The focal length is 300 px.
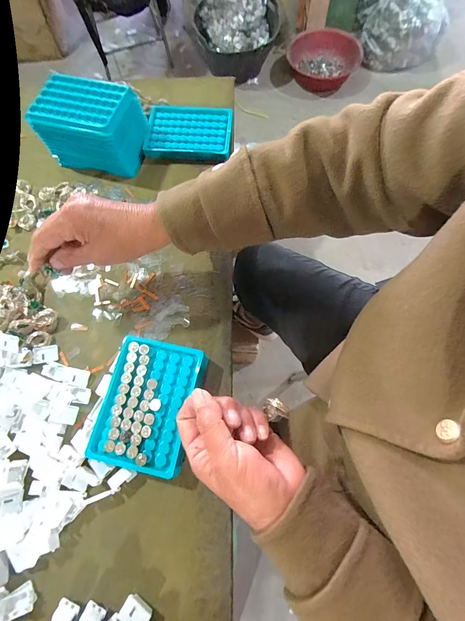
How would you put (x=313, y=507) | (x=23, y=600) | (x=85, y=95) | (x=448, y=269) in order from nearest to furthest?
(x=448, y=269) < (x=313, y=507) < (x=23, y=600) < (x=85, y=95)

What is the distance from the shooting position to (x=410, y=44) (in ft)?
4.882

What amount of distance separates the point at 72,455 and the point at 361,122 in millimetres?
420

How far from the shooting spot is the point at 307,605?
0.208 meters

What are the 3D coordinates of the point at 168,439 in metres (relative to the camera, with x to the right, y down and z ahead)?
(-0.067, 0.135, 0.317)

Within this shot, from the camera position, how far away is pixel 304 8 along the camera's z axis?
150.8 centimetres

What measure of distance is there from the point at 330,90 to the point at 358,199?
1.647 m

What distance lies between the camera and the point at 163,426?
322 millimetres

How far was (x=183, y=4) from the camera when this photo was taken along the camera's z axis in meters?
1.713

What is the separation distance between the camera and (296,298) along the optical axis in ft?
1.554

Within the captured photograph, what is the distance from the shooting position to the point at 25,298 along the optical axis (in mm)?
388

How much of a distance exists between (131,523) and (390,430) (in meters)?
0.270

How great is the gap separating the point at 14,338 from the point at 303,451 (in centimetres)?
40.5

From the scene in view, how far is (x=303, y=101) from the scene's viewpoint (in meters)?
1.586

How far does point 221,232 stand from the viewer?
1.017 ft

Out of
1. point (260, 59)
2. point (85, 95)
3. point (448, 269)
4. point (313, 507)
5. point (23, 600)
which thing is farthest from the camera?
point (260, 59)

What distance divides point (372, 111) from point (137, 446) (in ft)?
1.228

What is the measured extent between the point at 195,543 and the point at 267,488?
0.147 metres

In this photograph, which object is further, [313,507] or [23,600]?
[23,600]

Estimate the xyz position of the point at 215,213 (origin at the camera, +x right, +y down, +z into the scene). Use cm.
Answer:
(-1.6, -9.4, 29.4)

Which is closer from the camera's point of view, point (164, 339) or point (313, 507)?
point (313, 507)

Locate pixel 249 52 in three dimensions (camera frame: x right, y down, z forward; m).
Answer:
(0.081, -1.221, 1.439)

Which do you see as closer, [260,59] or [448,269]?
[448,269]
